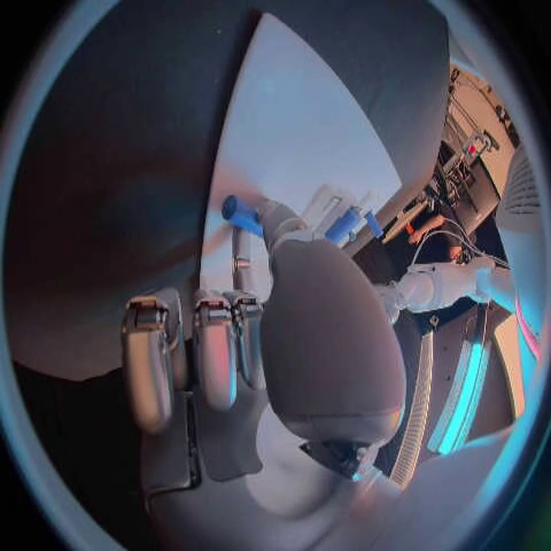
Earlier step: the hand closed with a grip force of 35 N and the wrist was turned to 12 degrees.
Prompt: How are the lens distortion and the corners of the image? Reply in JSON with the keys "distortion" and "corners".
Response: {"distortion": "strong fisheye", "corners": "dark"}

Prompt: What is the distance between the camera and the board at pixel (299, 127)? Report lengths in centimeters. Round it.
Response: roughly 8 cm

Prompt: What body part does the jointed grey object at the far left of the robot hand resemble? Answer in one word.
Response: Finger

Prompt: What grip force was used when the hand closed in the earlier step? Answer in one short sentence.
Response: The hand closed with a grip force of 35 N.

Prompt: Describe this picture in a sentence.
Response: A fisheye view from a robot's wrist shows grey robotic fingers over a pale, pointed surface with some blue and white objects on it, with cables and equipment off to the right.

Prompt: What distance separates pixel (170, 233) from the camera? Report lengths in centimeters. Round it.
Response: roughly 10 cm

